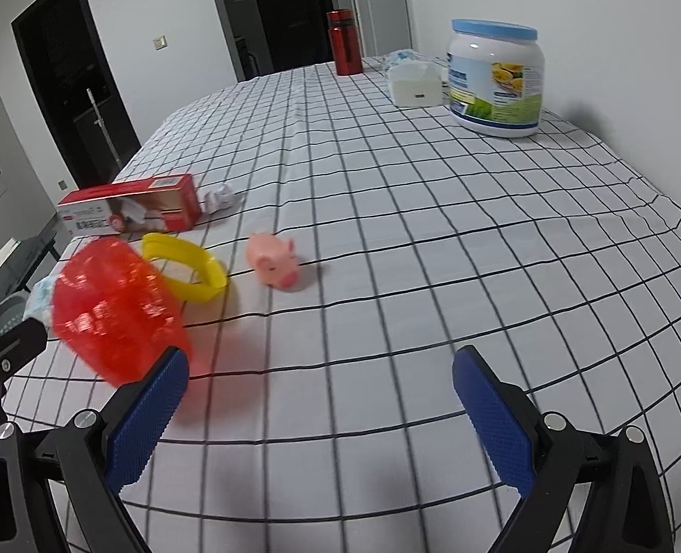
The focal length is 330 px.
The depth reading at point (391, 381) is 0.18m.
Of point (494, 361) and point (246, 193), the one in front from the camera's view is point (494, 361).
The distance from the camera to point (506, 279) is 0.22m.
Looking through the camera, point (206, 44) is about 1.66m away.
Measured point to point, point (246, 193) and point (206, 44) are 2.11m apart.
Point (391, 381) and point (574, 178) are 0.32m apart.
